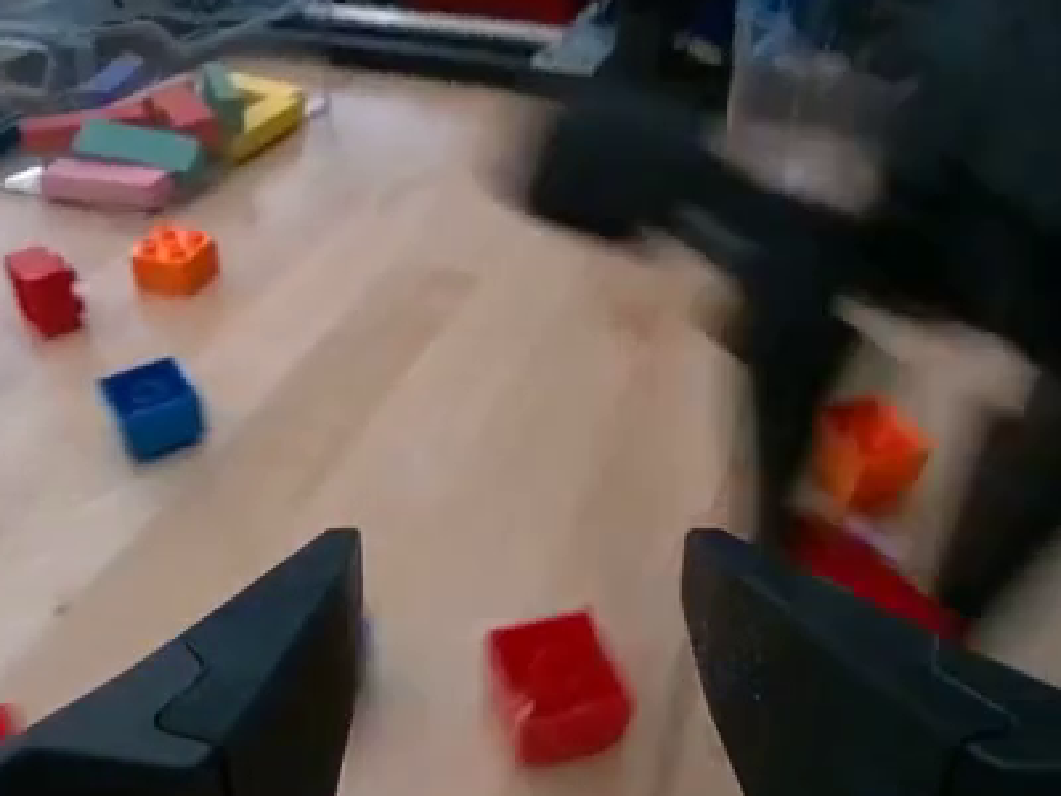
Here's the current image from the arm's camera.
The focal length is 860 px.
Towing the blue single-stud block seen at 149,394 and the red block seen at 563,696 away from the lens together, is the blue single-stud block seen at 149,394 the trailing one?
no

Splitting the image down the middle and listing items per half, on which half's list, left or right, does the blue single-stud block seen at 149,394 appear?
left

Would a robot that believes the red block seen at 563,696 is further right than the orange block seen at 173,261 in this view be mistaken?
no

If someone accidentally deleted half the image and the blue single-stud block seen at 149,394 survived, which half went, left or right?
right

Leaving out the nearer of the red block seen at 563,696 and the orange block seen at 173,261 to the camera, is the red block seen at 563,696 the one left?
no

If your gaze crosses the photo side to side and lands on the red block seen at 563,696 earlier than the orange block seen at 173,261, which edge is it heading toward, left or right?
left

